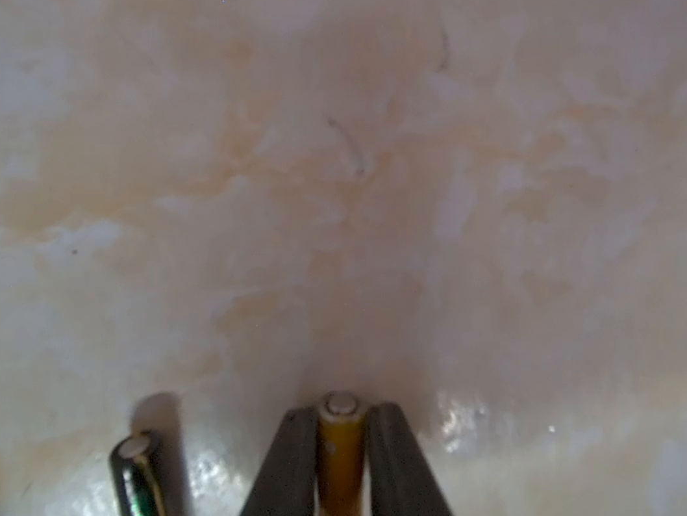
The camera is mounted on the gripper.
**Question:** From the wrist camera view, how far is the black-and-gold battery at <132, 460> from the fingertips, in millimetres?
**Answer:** 43 mm

